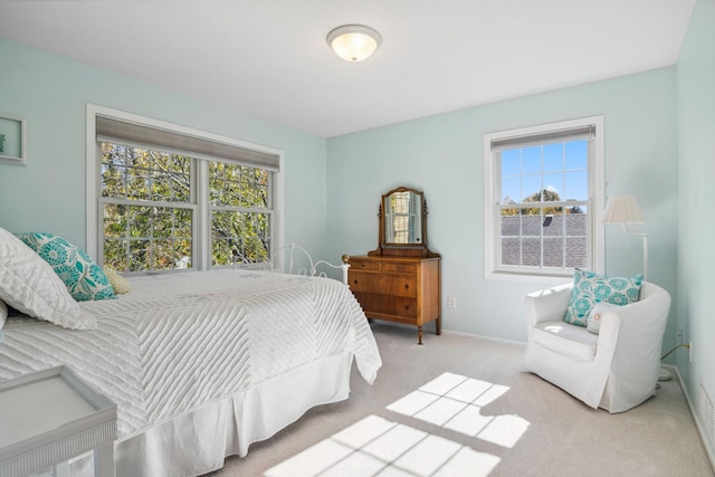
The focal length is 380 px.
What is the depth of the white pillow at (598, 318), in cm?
253.3
